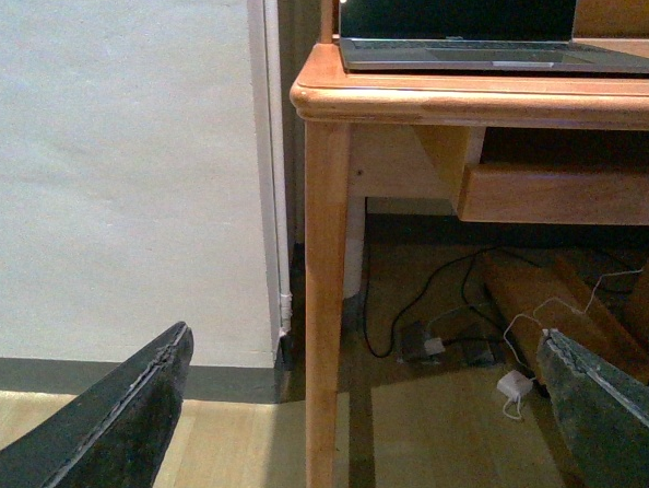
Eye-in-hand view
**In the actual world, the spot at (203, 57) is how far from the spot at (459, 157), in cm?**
Around 41.8 centimetres.

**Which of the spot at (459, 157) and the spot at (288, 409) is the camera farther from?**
The spot at (288, 409).

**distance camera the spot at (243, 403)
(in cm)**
Around 96.3 centimetres.

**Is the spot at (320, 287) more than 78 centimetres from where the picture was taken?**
No.

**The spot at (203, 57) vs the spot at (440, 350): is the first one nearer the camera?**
Yes.

